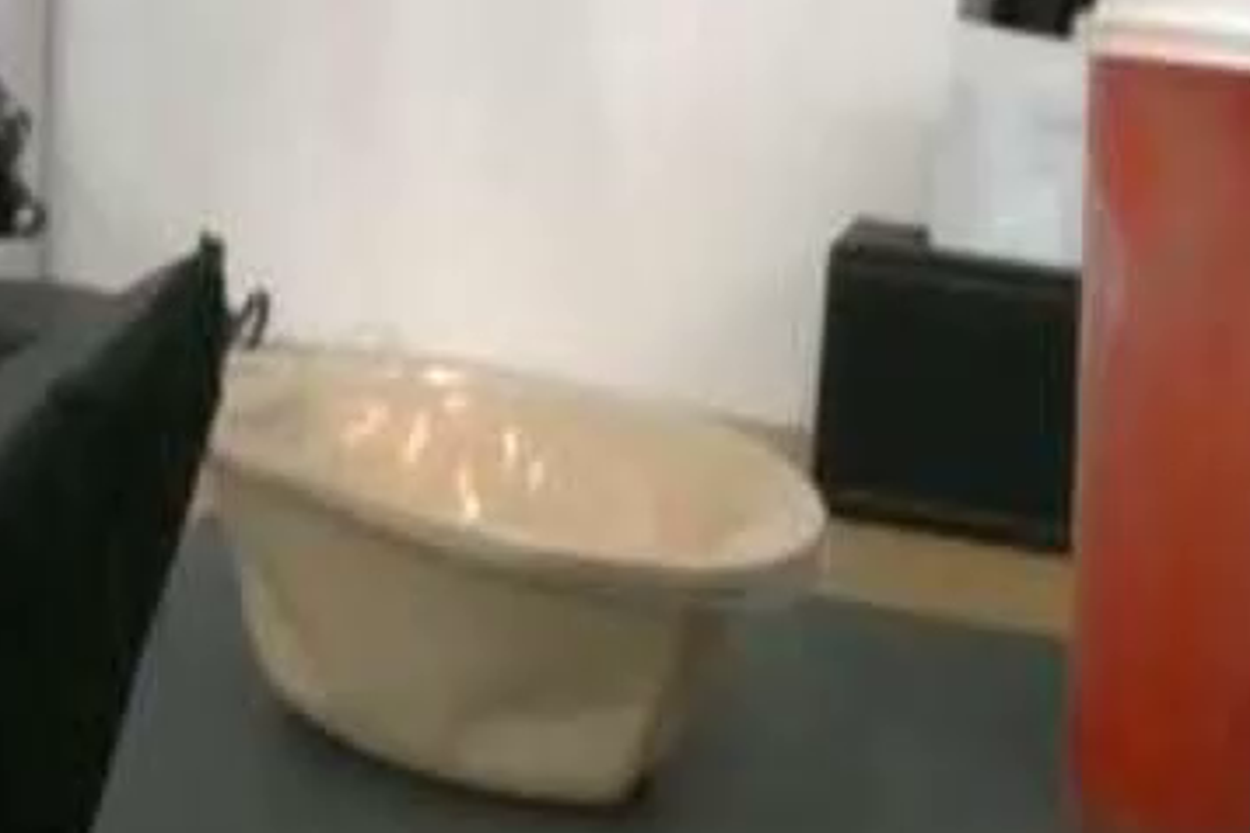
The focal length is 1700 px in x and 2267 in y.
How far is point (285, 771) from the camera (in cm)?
47.1
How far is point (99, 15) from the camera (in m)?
0.998
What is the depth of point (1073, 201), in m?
0.814
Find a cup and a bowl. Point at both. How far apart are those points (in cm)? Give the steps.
Cup: pixel (1213, 442), depth ≈ 46.6 cm
Bowl: pixel (509, 561), depth ≈ 42.7 cm
Gap across the image ≈ 19.0 cm
Depth gap = 46.6 − 42.7 = 3.9 cm
Total distance = √(gap across the image² + depth gap²) = √(19.0² + 3.9²) = 19.4 cm
